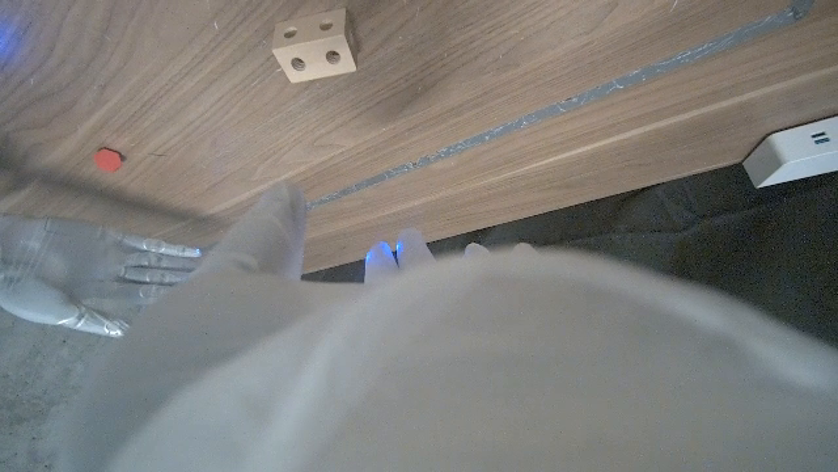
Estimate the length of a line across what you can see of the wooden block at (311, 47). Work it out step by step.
Actual span ≈ 6.3 cm
Edge pixels: (275, 55), (350, 39)
Span in pixels = √((350 - 275)² + (55 - 39)²) = 77 px
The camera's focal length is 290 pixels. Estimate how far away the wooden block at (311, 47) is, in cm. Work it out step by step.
Distance = focal length · actual span / span in pixels = 290 · 6.3 / 77 = 23.7 cm
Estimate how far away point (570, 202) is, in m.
0.54
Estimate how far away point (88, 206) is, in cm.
46.3
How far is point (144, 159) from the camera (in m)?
0.37
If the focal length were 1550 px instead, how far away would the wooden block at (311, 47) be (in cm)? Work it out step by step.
Distance = focal length · actual span / span in pixels = 1550 · 6.3 / 77 = 126.8 cm
